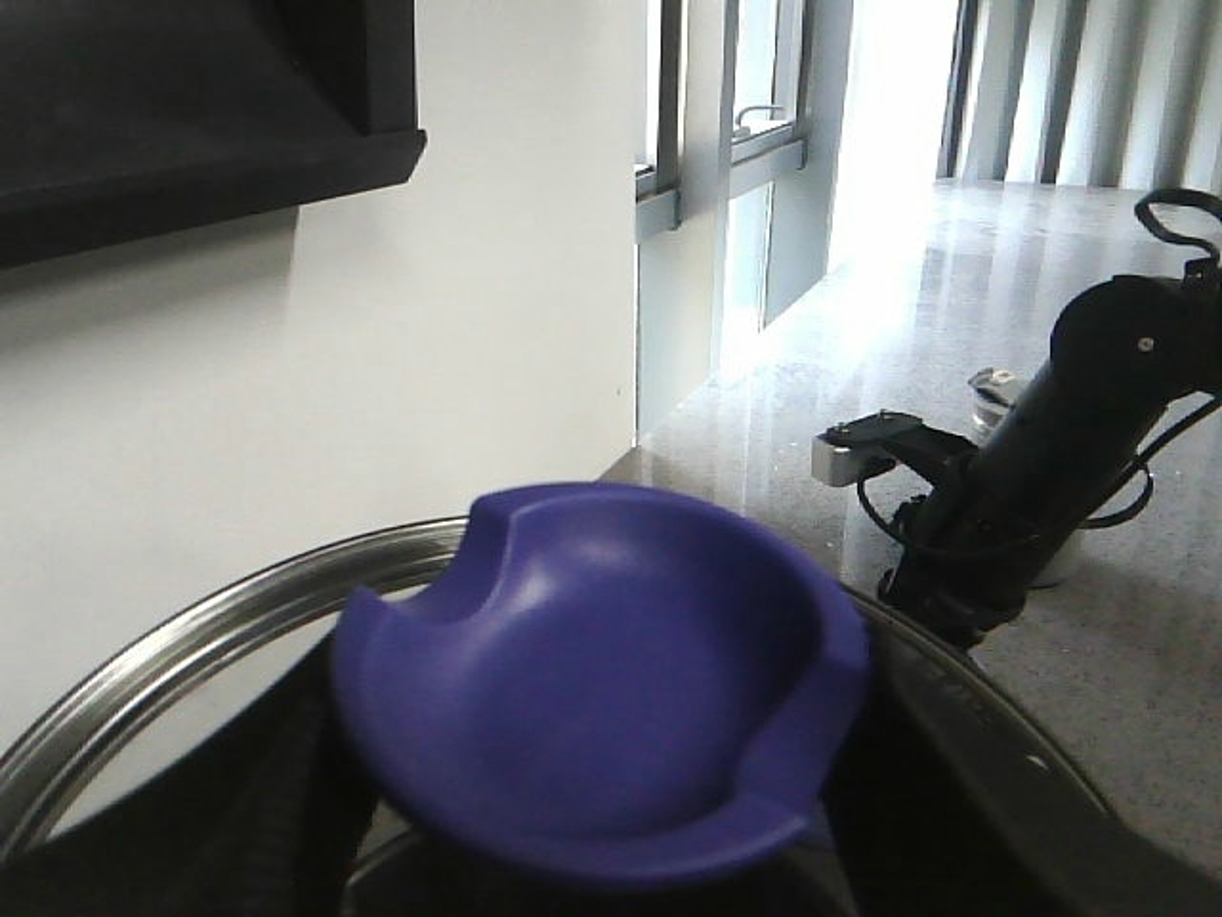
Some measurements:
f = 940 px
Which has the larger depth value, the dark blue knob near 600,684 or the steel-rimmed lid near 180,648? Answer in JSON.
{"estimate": "steel-rimmed lid"}
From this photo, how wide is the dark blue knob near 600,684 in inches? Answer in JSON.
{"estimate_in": 2.0}
